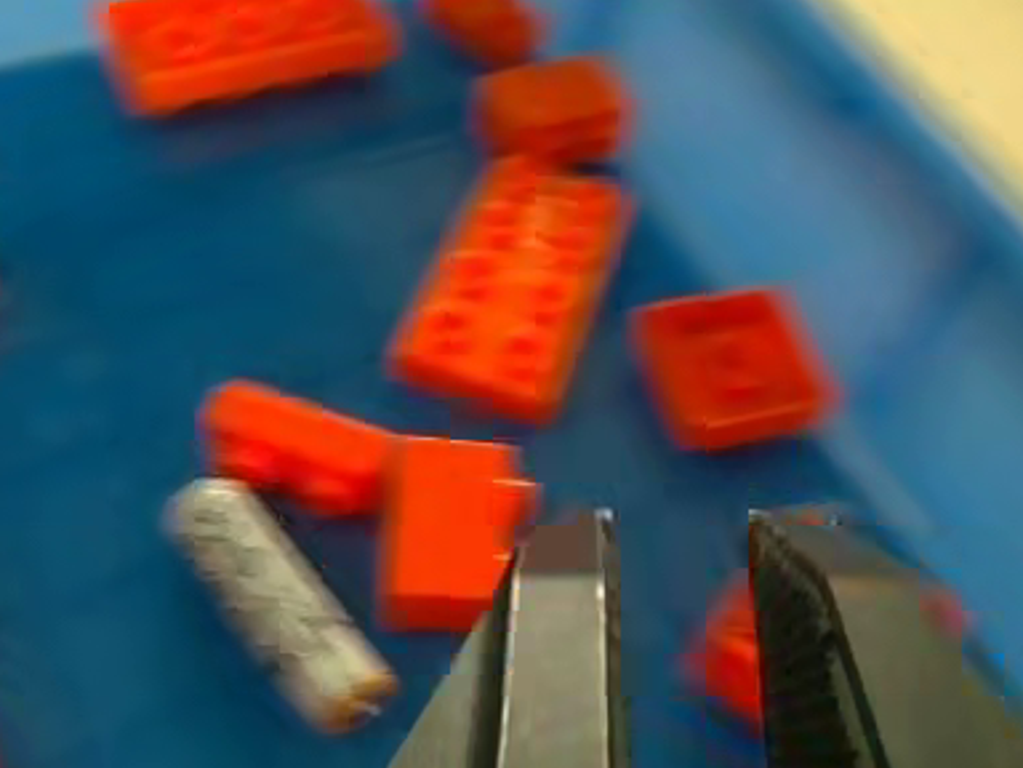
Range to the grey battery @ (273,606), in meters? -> Depth: 0.17 m.
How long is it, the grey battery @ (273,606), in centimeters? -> Looks like 5 cm.
